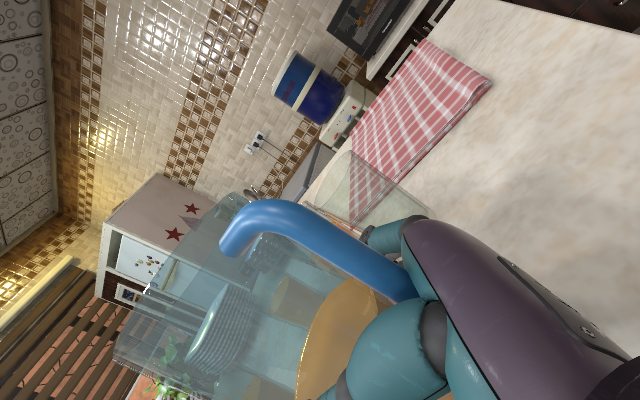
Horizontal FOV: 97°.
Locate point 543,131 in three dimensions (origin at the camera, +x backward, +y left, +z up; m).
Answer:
(-0.238, -0.187, 0.057)

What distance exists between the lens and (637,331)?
5.23 inches

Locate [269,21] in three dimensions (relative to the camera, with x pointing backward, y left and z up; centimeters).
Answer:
(-187.1, 33.2, 117.4)

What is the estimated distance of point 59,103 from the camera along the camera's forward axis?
2.502 m

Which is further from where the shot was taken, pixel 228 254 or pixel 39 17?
pixel 39 17

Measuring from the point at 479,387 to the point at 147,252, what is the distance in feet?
9.372

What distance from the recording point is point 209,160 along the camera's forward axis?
8.714 feet

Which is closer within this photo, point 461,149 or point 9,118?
point 461,149

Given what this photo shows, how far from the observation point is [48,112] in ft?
8.373

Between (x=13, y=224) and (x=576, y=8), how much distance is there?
4696mm

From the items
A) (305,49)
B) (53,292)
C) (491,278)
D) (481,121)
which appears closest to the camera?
(491,278)

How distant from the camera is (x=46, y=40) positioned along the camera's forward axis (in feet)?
7.031

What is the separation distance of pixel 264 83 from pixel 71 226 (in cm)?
315.6

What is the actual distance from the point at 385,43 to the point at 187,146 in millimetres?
1947

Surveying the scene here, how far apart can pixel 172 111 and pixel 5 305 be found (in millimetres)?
2531

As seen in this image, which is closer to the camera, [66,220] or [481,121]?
[481,121]

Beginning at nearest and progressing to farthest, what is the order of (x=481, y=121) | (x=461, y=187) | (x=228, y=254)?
(x=228, y=254) < (x=461, y=187) < (x=481, y=121)

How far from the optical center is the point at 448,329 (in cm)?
8.2

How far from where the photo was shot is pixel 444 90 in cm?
43.5

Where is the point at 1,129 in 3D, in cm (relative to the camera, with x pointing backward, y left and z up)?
(-223.4, 250.3, 55.4)

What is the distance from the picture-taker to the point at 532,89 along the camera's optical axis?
27.5 cm

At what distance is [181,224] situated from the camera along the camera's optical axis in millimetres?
2626

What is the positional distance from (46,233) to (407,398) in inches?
177.62
